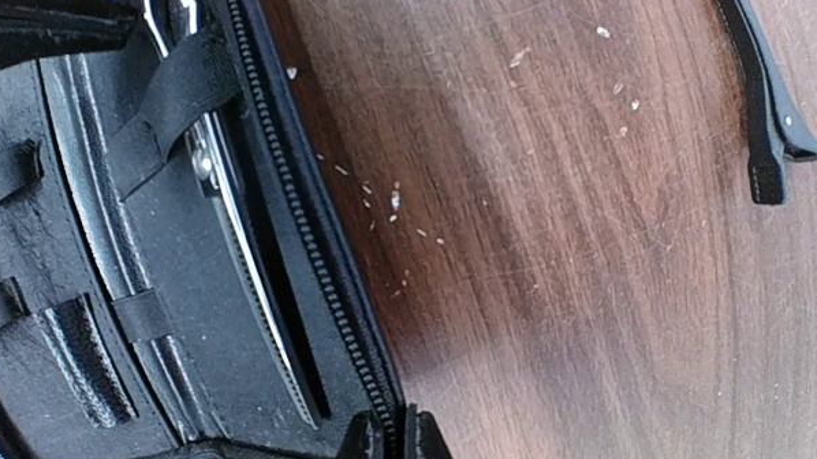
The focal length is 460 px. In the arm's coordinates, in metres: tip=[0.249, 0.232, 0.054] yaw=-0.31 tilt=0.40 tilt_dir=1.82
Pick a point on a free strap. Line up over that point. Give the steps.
Free strap: pixel (779, 134)
Where the gripper would land: (394, 430)
Gap right in the picture ≈ 0.099 m
Gap up in the picture ≈ 0.064 m
Picture right, in the arm's axes = (cos(yaw), sin(yaw)) = (cos(-0.31), sin(-0.31)) = (0.952, -0.305)
Picture up, in the arm's axes = (-sin(yaw), cos(yaw)) = (0.305, 0.952)
Move = gap right · picture right + gap up · picture up = 0.099 · (0.952, -0.305) + 0.064 · (0.305, 0.952) = (0.114, 0.031) m
Target = tip + move = (0.249, 0.232) + (0.114, 0.031) = (0.363, 0.263) m
Distance to move = √(0.114² + 0.031²) = 0.118 m
Lined up before the move (within 0.02 m)? 0.118 ≥ 0.02, so no
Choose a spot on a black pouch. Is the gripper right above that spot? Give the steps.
Black pouch: pixel (129, 370)
Where the gripper would land: (394, 430)
Gap right in the picture ≈ -0.117 m
Gap up in the picture ≈ -0.024 m (measured in the arm's xy plane; from this camera angle, the point appears above the landing spot)
Picture right, in the arm's axes = (cos(yaw), sin(yaw)) = (cos(-0.31), sin(-0.31)) = (0.952, -0.305)
Picture up, in the arm's axes = (-sin(yaw), cos(yaw)) = (0.305, 0.952)
Move = gap right · picture right + gap up · picture up = -0.117 · (0.952, -0.305) + (-0.024) · (0.305, 0.952) = (-0.119, 0.013) m
Target = tip + move = (0.249, 0.232) + (-0.119, 0.013) = (0.130, 0.245) m
Distance to move = √((-0.119)² + 0.013²) = 0.120 m
Lined up (within 0.02 m)? 0.120 ≥ 0.02, so no
